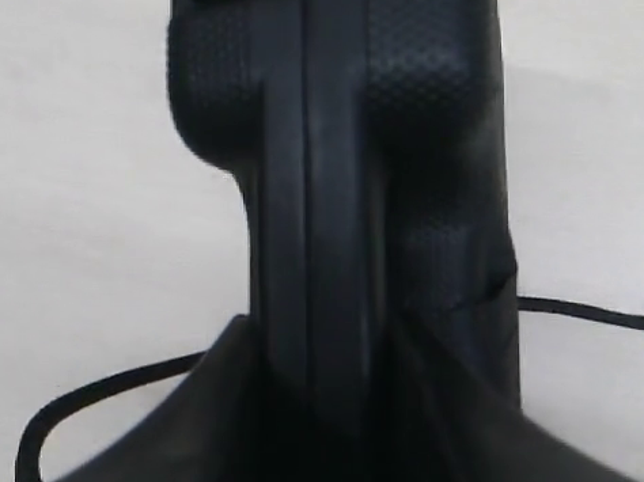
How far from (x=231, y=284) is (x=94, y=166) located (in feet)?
0.314

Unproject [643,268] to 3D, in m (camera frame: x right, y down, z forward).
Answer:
(0.142, 0.012, 0.305)

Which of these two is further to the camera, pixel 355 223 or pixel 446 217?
pixel 446 217

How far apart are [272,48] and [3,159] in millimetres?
293

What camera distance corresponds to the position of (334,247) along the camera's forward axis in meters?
0.101

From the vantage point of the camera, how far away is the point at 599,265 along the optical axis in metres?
0.308

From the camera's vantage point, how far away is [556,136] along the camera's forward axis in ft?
1.028

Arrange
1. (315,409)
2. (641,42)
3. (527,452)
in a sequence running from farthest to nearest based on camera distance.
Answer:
(641,42), (315,409), (527,452)

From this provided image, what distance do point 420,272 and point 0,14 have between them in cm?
32.1

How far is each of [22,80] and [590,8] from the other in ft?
0.944

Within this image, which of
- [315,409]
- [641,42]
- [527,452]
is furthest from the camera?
[641,42]

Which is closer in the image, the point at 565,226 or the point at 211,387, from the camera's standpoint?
the point at 211,387

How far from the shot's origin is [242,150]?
4.39 inches

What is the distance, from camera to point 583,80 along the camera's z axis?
313mm

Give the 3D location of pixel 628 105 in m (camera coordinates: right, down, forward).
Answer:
(0.139, -0.062, 0.309)

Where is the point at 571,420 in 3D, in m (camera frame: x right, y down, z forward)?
(0.110, 0.079, 0.306)

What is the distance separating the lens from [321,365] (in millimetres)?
101

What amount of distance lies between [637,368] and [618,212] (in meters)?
0.069

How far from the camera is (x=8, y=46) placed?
35.3 centimetres

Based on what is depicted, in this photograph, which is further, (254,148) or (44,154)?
(44,154)

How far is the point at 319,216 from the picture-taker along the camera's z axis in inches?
4.00

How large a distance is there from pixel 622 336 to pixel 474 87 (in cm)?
23.8

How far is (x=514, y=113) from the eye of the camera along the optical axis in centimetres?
31.6
